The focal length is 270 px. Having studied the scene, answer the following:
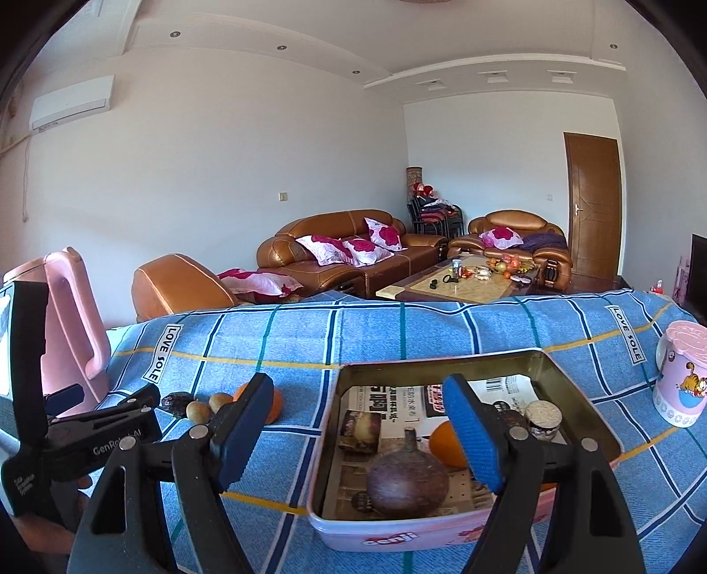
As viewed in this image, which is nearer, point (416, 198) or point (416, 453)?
point (416, 453)

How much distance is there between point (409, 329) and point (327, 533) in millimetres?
222

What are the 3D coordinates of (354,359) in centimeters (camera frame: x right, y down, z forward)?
(-0.2, 5.8, 28.3)

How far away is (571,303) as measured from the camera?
0.276 meters

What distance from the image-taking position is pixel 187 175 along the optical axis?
1771mm

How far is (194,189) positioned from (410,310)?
2328mm

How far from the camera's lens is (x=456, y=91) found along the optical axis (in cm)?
305.6

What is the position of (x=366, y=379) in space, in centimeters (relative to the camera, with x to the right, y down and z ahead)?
(0.9, 7.0, 24.8)

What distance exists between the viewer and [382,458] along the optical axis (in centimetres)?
14.7

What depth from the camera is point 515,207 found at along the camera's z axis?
10.945 feet

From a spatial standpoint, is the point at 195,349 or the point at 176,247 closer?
the point at 195,349

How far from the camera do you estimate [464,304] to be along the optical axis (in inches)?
12.61

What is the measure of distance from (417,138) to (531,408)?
477.9 cm

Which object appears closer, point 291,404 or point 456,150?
point 291,404

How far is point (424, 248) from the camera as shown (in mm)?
3077

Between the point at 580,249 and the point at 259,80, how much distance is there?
465.1cm

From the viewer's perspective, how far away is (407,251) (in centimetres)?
293.6

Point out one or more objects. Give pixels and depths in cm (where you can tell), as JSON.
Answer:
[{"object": "small lidded jar", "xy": [542, 420], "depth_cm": 15.7}, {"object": "round brown fruit", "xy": [407, 484], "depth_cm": 12.3}, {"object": "pink cartoon mug", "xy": [681, 375]}, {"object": "pink-sided tin box", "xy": [442, 537]}]
